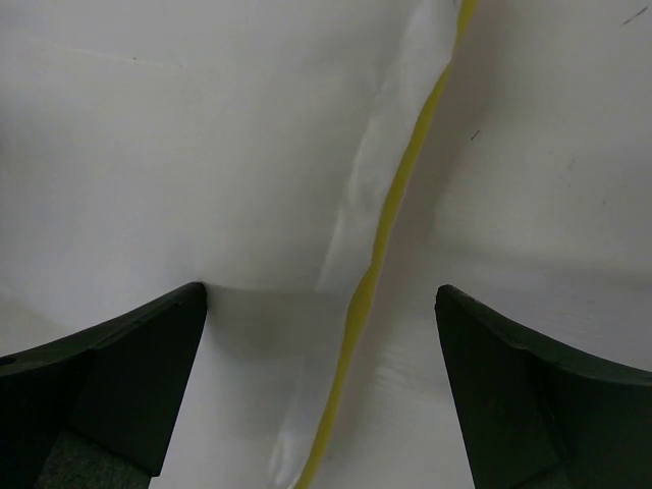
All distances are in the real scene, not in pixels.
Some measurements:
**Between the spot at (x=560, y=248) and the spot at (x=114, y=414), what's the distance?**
19.1 cm

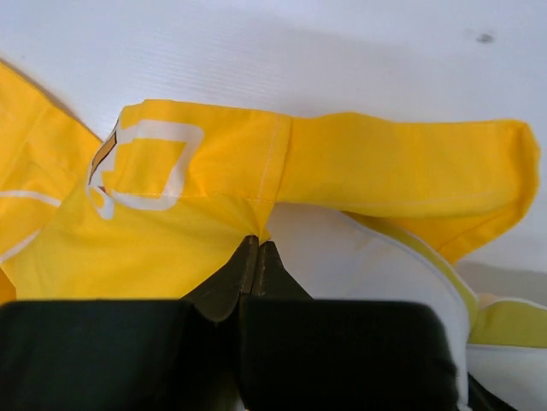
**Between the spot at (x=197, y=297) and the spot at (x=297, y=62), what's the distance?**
27.0 cm

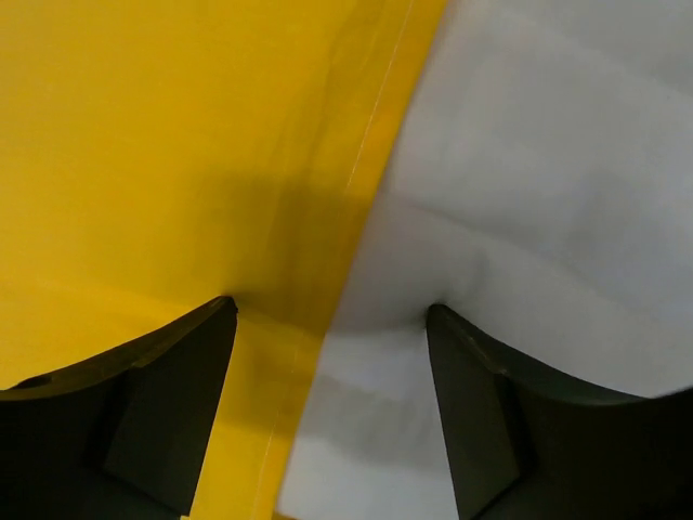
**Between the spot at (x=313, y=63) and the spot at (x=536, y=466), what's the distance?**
12.0 cm

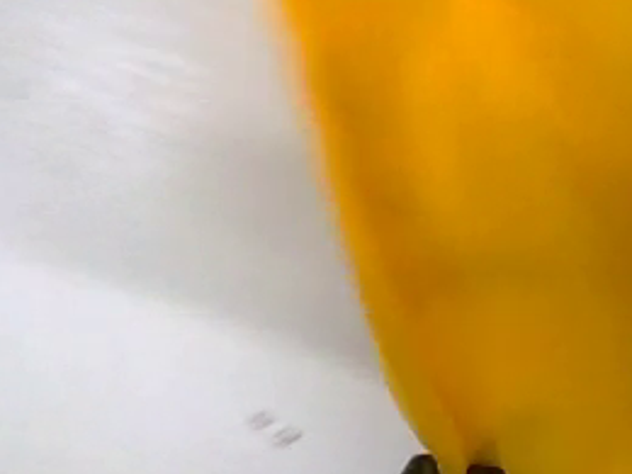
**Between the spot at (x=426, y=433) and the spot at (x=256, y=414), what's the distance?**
3.0 cm

